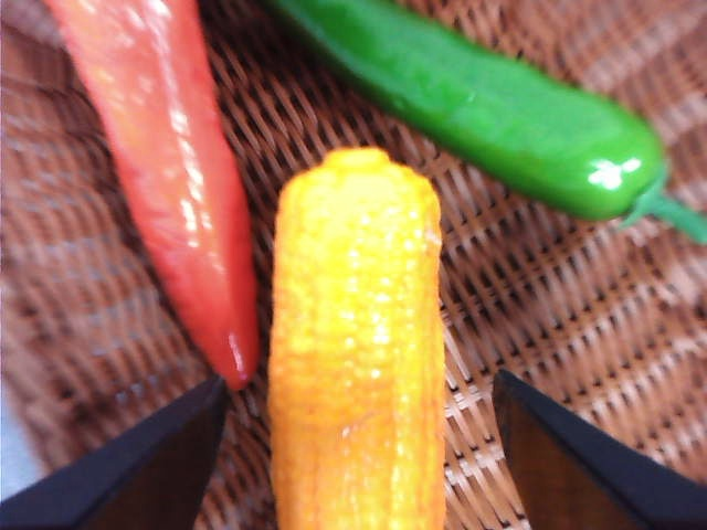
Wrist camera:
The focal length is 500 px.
The camera is separated from the corn at pixel (356, 343) by one hundred seventeen millimetres.
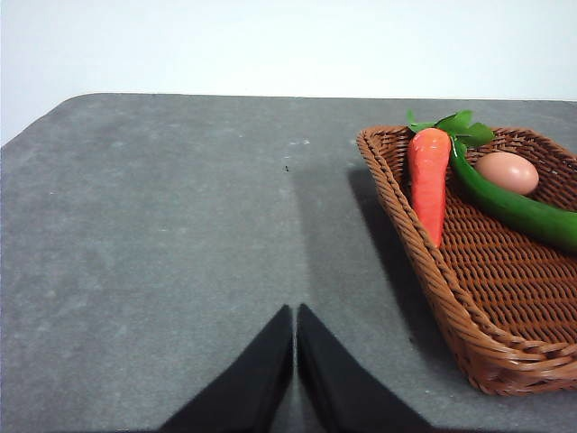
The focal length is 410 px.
The camera is separated from the smooth orange-red carrot at pixel (429, 179) by three hundred fifty-two millimetres.
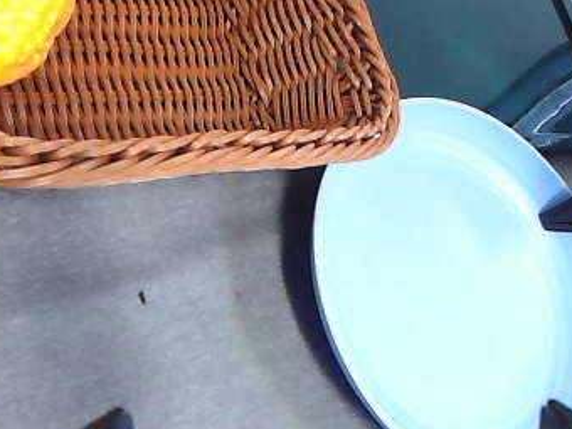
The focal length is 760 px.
The camera is separated from the dark tray at pixel (461, 22) by four hundred ninety-three millimetres.
